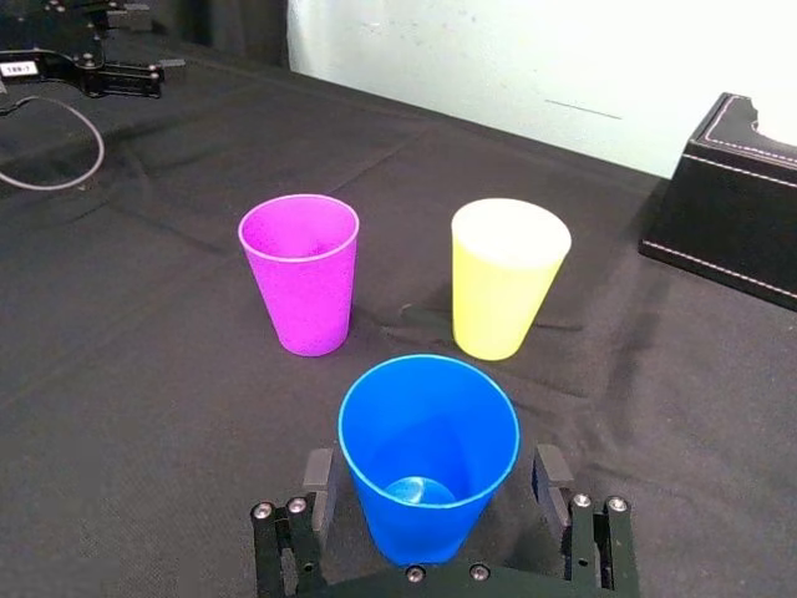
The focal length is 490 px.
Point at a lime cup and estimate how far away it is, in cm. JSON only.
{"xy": [507, 278], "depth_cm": 24.7}
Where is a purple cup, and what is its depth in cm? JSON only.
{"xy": [300, 290], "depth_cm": 25.4}
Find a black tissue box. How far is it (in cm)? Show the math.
Location: (737, 201)
Opposite edges: (715, 280), (769, 137)
Apparent span = √((769 - 715)² + (280 - 137)²) = 153 px
Real span ≈ 10.3 cm
Distance = focal length · real span / apparent span = 490 · 10.3 / 153 = 33.0 cm
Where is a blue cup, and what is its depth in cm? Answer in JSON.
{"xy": [426, 457], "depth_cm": 23.4}
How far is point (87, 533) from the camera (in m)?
0.219
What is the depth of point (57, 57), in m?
0.352
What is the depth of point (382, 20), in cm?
86.2
